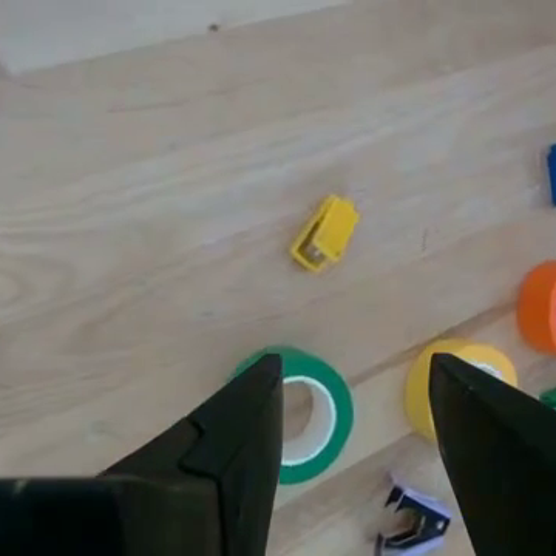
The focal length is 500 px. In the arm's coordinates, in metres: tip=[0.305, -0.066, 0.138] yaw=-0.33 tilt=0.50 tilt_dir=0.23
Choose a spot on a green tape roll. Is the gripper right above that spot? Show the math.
Green tape roll: pixel (312, 450)
Spot straight below the gripper: (203, 297)
Error right in the picture ~ 0.045 m
Error up in the picture ~ -0.075 m
Picture right, in the arm's axes = (cos(yaw), sin(yaw)) = (cos(-0.33), sin(-0.33)) = (0.946, -0.324)
Picture up, in the arm's axes = (-sin(yaw), cos(yaw)) = (0.324, 0.946)
Move = error right * picture right + error up * picture up = 0.045 * (0.946, -0.324) + (-0.075) * (0.324, 0.946) = (0.018, -0.086) m
Target = tip + move = (0.305, -0.066) + (0.018, -0.086) = (0.323, -0.152) m
Length of the move = sqrt(0.018**2 + (-0.086)**2) = 0.088 m
Lined up (within 0.02 m)? 0.088 >= 0.02, so no
